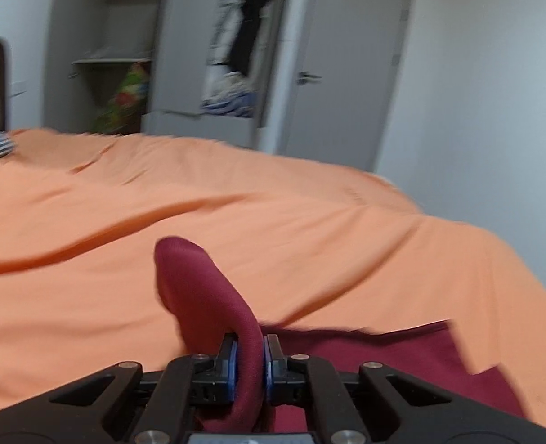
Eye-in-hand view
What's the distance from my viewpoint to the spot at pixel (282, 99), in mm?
2517 mm.
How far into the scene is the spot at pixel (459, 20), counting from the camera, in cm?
202 cm.
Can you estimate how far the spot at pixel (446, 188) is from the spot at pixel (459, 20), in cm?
142 cm.
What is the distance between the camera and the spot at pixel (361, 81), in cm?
248 cm.
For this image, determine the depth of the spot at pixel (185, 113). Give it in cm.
248 cm.
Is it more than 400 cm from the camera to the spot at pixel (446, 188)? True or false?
False.
